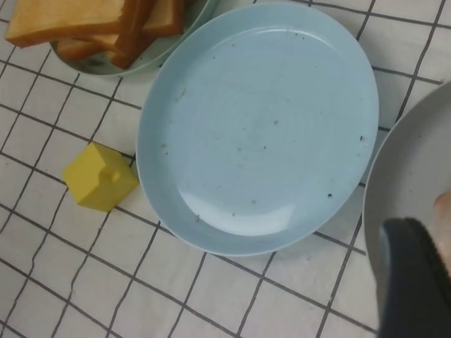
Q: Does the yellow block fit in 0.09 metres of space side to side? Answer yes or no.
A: yes
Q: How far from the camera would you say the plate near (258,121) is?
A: ~0.427 metres
